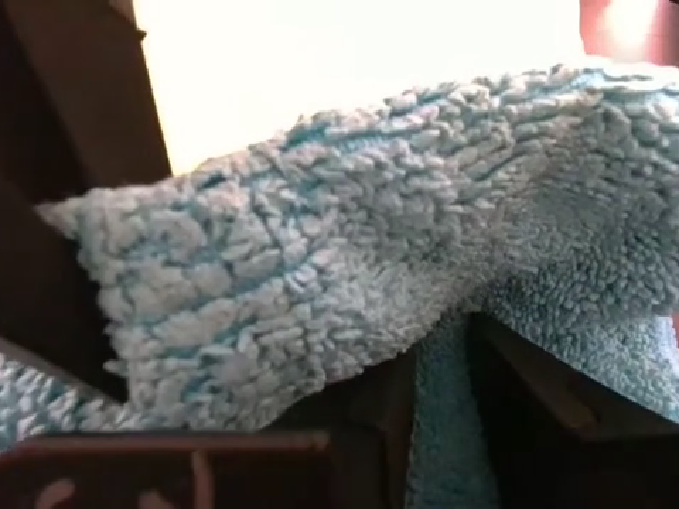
how far away is the towel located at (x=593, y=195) from the camera in this shot
In millimeters, please.
Approximately 81mm.

The towel — how much sideways and how much up or down to line up? In millimeters, please.
Correction is 24mm to the right and 38mm up.

